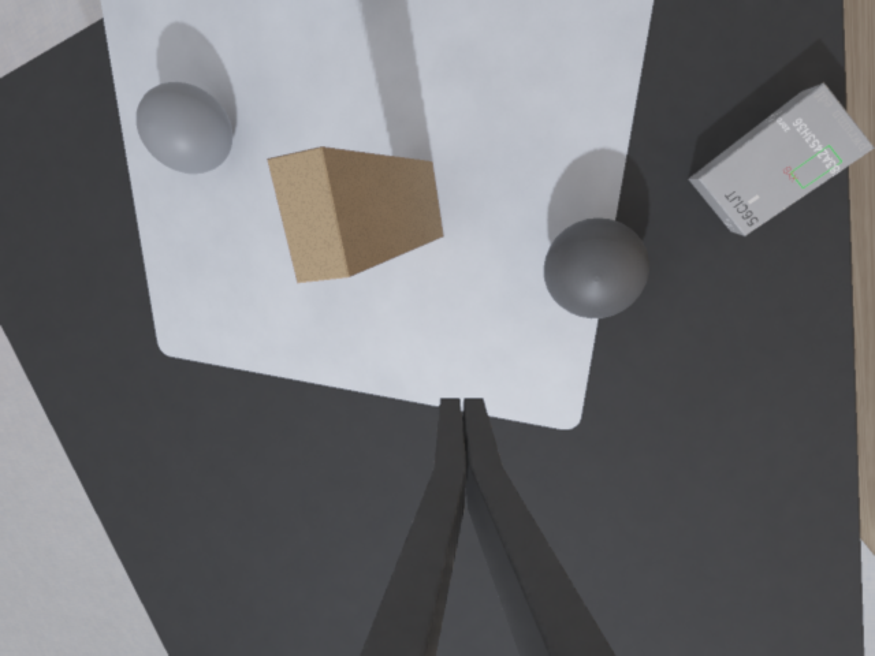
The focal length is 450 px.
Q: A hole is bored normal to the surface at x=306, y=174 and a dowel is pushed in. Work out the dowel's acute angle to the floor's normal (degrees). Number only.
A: 0
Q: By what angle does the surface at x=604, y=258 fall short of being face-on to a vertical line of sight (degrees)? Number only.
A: 22
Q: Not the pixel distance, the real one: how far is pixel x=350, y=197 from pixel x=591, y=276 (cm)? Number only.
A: 14.9
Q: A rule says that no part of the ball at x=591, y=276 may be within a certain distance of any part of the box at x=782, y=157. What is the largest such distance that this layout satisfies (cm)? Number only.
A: 4.6
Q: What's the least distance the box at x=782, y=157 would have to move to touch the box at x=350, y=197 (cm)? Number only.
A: 17.3
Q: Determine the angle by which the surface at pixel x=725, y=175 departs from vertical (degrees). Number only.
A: 90
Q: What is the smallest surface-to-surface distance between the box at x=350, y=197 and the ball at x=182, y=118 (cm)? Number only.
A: 13.5
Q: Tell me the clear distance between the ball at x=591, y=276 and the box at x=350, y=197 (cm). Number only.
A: 8.1
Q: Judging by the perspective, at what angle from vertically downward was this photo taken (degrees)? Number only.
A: 24
